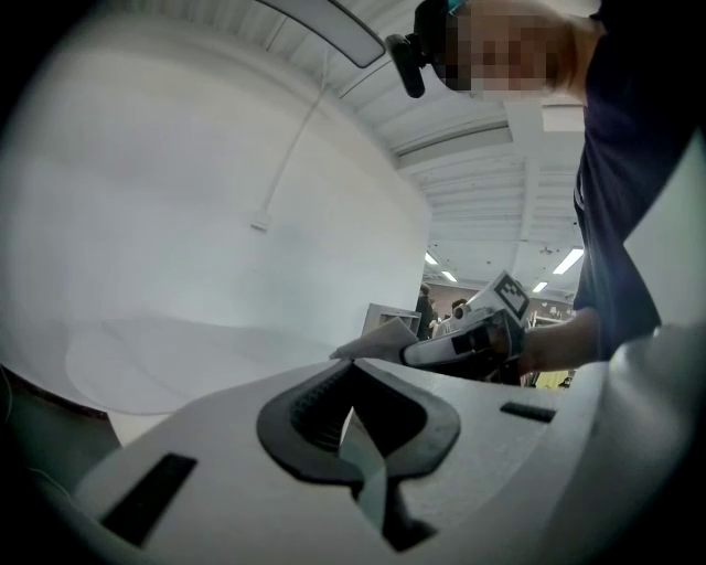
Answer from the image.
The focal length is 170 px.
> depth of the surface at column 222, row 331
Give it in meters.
Somewhere near 0.672 meters.
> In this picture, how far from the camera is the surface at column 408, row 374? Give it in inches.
Depth: 3.1 inches.
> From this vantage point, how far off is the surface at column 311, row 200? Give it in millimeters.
It's roughly 983 millimeters from the lens.
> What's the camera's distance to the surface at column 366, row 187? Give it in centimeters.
128.6 centimeters.
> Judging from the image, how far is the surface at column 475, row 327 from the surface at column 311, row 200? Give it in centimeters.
About 107.1 centimeters.
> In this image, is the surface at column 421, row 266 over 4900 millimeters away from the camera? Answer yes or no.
no
